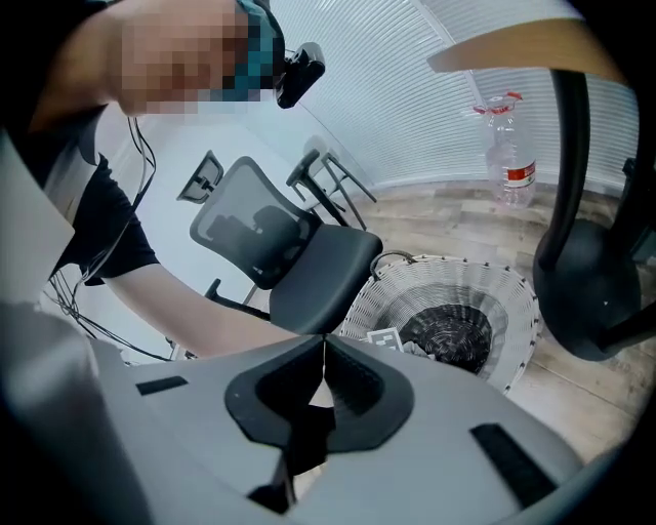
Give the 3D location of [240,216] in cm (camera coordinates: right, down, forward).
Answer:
(-44.9, -22.0, 71.3)

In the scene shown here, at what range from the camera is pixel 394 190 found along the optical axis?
1265 millimetres

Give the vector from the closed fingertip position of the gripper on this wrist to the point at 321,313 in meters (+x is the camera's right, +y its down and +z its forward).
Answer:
(-0.014, 0.099, 0.325)

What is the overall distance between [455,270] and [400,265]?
0.136 meters

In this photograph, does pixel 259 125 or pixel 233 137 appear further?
pixel 233 137

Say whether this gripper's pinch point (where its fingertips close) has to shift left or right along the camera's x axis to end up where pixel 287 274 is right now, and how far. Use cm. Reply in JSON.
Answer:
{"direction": "left", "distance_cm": 20.3}

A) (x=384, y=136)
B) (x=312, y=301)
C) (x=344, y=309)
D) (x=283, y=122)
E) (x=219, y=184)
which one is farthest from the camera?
(x=283, y=122)

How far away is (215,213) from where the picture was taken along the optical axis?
0.681 meters

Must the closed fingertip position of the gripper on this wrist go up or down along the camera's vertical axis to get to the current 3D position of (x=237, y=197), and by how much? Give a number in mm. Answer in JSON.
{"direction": "up", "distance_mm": 373}

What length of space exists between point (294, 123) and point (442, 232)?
1.624 m

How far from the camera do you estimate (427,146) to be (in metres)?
0.770

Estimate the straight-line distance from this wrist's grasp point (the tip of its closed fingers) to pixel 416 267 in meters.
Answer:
0.349

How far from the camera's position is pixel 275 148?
6.128ft

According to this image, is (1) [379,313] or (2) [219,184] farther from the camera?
(2) [219,184]

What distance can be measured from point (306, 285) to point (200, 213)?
683 mm

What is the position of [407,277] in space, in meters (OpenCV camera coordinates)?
(0.221, 0.048, 0.406)

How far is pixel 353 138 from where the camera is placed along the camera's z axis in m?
1.090

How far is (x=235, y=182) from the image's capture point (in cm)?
67.5

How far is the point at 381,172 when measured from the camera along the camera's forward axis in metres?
1.270

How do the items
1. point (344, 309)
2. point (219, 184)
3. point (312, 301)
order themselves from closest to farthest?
point (344, 309) → point (312, 301) → point (219, 184)

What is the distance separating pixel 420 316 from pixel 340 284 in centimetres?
34.3

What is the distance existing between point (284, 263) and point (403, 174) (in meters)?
1.176

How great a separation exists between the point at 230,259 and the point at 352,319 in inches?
27.52

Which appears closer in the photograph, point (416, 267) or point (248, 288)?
point (416, 267)

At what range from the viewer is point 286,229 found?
2.504 ft

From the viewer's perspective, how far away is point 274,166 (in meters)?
2.084

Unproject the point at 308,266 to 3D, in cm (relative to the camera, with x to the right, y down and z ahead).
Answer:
(-8.9, 2.6, 66.3)
